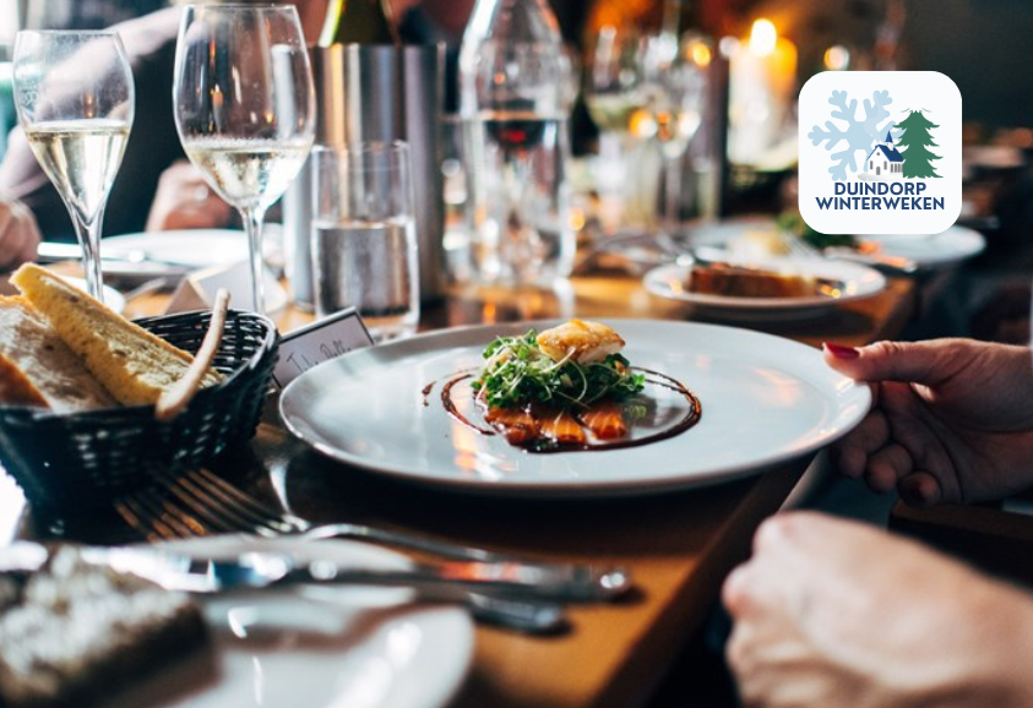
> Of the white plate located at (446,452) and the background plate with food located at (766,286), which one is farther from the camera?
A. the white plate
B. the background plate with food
B
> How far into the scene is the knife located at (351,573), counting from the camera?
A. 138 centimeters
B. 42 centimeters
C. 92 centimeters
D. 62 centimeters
D
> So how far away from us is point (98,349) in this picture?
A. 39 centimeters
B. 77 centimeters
B
